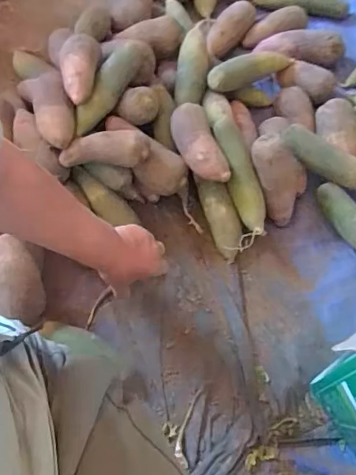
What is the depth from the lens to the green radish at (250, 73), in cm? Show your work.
Edges: (208, 88), (284, 55)
True size across the line of sight ≈ 16.2 cm
Size in pixels = sqrt((284 - 208)^2 + (88 - 55)^2) = 83 px
Focal length ≈ 480 px
Distance = focal length * true size / size in pixels = 480 * 16.2 / 83 = 93.7 cm
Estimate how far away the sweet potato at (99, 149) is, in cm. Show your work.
Edges: (61, 152), (149, 153)
True size across the line of sight ≈ 14.3 cm
Size in pixels = sqrt((149 - 61)^2 + (153 - 152)^2) = 88 px
Distance = focal length * true size / size in pixels = 480 * 14.3 / 88 = 78.0 cm
